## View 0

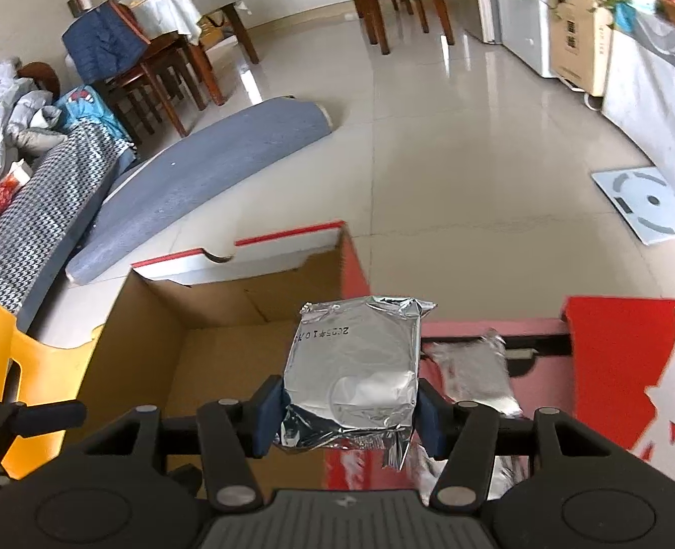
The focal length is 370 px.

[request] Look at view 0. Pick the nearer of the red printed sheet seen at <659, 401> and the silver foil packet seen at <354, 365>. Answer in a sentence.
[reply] The silver foil packet is closer.
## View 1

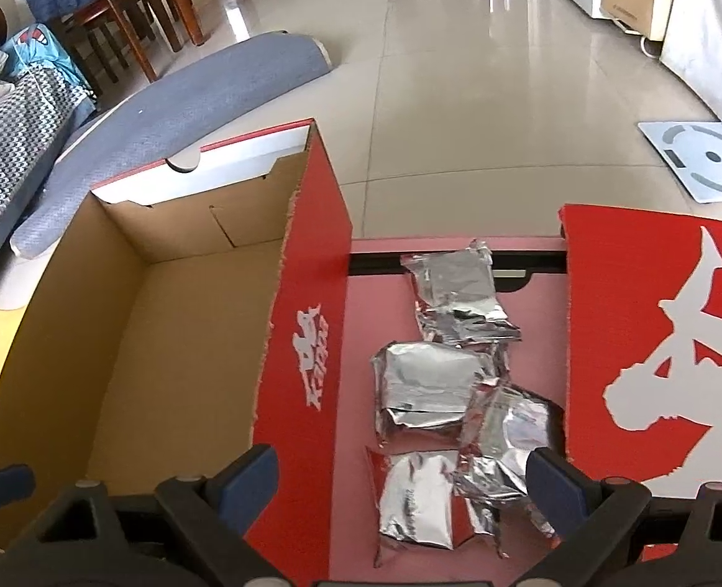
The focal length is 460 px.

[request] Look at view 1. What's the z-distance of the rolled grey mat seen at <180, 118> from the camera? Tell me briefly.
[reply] Maybe 1.101 m.
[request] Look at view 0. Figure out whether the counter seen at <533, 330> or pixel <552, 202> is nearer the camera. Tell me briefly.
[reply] The counter seen at <533, 330>, I think.
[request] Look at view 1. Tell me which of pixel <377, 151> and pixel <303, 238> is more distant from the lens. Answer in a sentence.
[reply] It's pixel <377, 151>.
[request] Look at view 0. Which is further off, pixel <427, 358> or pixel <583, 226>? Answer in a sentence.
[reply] Pixel <583, 226> is deeper.
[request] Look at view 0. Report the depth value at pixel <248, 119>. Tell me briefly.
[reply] Close to 1.274 m.
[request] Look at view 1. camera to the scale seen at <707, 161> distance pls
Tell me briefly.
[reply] Depth: 0.716 m.
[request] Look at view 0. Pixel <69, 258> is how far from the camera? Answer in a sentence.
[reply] That's 1.176 m.
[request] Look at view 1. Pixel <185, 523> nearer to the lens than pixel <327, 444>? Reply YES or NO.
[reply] YES
